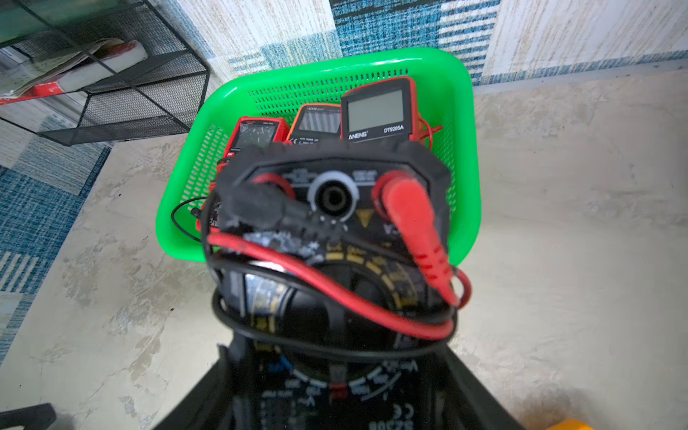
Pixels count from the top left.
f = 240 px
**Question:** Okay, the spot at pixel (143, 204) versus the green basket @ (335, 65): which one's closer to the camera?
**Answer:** green basket @ (335, 65)

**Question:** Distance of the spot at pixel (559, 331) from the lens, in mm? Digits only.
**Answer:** 242

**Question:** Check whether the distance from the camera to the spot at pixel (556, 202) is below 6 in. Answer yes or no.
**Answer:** No.

